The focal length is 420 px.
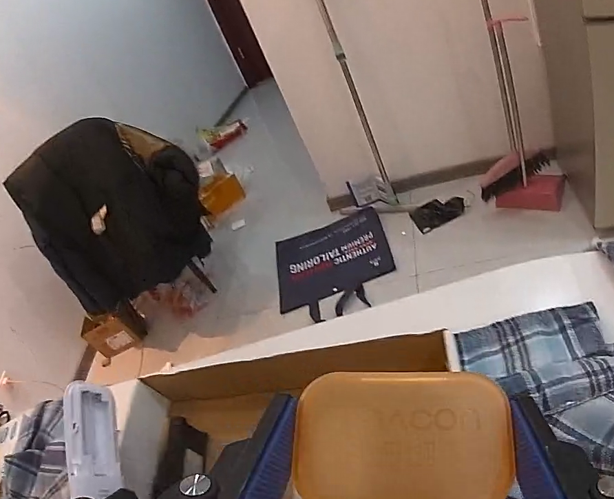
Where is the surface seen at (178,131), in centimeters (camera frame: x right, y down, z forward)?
(-98.5, -88.2, 299.6)

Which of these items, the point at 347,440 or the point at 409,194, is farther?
the point at 409,194

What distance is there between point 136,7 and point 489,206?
2.855 metres

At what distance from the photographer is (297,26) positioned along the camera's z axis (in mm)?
1312

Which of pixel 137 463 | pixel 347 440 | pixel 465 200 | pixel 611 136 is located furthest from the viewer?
pixel 465 200

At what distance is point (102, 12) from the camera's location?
7.463 ft

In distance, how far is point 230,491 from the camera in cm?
7.4

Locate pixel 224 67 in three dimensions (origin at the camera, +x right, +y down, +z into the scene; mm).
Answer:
(-861, -1741, 3774)

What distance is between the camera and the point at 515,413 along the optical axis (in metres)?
0.093

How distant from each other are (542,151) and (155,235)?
1.422 meters

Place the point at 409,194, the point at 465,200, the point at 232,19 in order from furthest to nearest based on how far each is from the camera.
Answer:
the point at 232,19, the point at 409,194, the point at 465,200

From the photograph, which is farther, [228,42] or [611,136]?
[228,42]

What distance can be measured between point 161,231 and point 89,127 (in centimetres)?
43.7

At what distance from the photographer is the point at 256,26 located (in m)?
1.336

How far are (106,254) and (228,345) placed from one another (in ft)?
1.786

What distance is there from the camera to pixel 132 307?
5.650 ft

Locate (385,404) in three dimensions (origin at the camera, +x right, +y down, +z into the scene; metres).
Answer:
(0.020, 0.041, 0.105)

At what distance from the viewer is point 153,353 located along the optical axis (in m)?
1.646

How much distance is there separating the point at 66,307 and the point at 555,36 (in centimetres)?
223.7

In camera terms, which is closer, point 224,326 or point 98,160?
point 98,160

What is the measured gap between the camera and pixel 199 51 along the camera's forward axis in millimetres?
3425

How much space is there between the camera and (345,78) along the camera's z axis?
1.359 metres

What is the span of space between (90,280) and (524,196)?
1.552 metres
